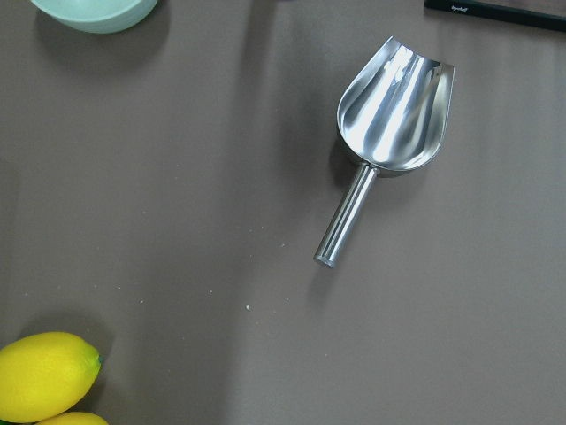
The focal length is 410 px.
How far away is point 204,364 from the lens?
1.209ft

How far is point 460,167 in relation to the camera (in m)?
0.396

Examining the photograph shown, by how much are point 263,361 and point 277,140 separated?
8.15 inches

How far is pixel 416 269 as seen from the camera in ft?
1.255

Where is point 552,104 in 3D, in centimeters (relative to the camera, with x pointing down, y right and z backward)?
(-10.6, 26.7, -40.6)

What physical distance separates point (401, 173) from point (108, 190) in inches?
10.70

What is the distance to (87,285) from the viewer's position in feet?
1.235

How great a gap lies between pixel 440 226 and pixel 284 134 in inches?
6.84

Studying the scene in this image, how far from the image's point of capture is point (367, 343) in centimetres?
37.3

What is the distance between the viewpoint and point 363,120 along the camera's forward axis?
1.217 feet

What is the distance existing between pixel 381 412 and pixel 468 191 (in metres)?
0.219

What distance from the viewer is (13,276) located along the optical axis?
377 mm

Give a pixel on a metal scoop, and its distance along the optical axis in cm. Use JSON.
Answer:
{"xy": [388, 116], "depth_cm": 38.0}

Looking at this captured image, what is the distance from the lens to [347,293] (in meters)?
0.379

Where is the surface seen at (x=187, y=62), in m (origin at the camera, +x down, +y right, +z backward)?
(-0.148, -0.097, -0.407)
